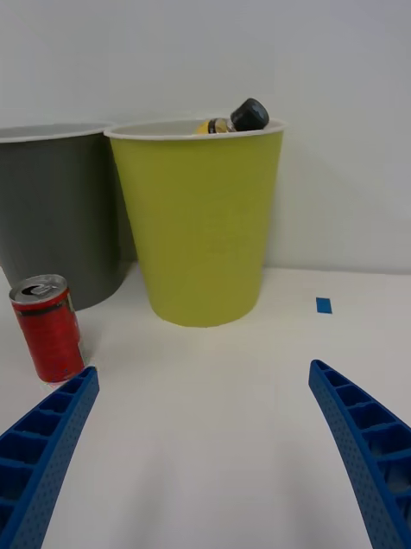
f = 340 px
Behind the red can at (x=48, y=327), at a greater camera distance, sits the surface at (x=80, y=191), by 0.080 meters.
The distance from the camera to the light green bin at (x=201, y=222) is 0.352 meters.
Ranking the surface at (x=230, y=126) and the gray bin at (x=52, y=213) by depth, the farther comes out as the gray bin at (x=52, y=213).
